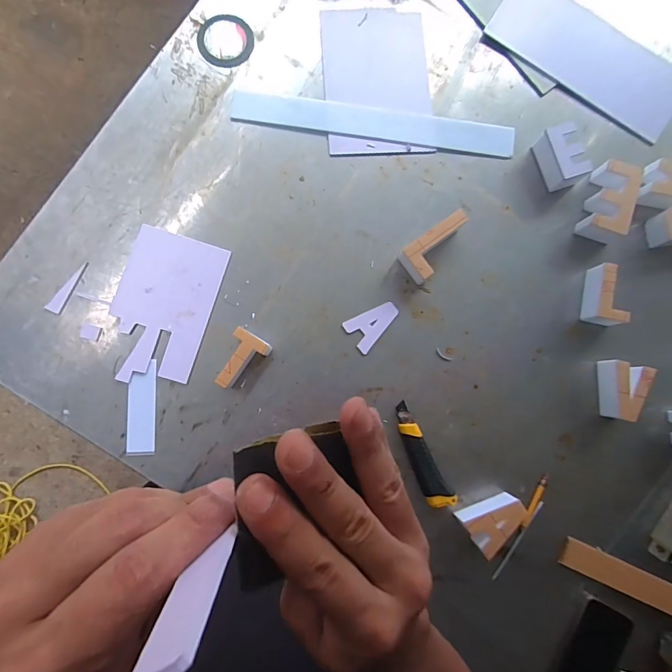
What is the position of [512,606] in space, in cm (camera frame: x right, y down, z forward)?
(25.4, 38.8, 57.8)

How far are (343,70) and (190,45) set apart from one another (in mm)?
252

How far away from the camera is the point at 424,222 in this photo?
0.636 metres

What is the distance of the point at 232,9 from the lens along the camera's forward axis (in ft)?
2.190

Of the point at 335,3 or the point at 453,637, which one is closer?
the point at 453,637

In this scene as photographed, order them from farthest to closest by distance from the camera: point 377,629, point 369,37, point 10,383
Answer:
1. point 369,37
2. point 10,383
3. point 377,629

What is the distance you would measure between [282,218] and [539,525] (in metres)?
0.600

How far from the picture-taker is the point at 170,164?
63.1 centimetres

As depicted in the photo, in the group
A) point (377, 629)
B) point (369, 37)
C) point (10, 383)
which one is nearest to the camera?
point (377, 629)

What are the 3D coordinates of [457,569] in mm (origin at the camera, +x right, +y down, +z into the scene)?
(183, 353, 609)

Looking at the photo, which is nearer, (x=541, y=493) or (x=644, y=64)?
(x=541, y=493)

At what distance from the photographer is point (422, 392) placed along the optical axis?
0.614 m

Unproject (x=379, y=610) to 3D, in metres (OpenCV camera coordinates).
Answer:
(0.018, 0.113, 0.166)

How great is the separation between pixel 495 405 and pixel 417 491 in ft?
0.582

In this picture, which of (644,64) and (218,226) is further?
(644,64)

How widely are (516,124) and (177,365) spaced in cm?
67.4

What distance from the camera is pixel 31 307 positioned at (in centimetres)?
59.4

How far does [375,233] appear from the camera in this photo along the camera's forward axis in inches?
25.05

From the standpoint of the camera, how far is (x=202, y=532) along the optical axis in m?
0.146

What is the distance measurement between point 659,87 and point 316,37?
58.8 centimetres

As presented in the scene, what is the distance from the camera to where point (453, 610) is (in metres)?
0.606

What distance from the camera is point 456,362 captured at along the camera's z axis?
623 mm

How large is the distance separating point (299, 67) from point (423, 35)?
21.7cm
